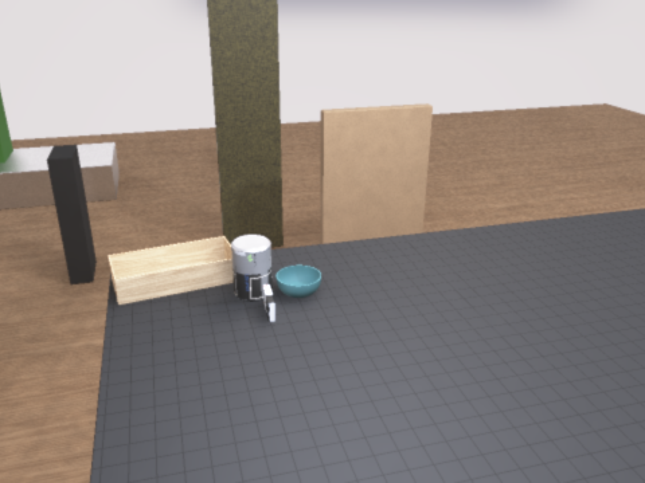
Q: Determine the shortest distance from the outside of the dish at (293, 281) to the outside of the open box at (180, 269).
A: 8.1 cm.
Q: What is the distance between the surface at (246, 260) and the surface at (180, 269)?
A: 14.3 cm.
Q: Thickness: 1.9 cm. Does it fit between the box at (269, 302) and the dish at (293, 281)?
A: Yes.
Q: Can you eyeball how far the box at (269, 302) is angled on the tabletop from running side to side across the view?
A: 78 deg.
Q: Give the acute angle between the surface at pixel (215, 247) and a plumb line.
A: 0 deg.
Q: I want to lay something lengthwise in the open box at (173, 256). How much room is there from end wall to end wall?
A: 23.6 cm.
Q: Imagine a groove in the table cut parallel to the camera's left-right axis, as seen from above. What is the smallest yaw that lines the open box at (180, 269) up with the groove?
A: 24 deg.
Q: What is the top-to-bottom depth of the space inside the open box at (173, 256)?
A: 5.1 cm.
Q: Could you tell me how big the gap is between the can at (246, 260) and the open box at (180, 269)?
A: 2.1 cm.
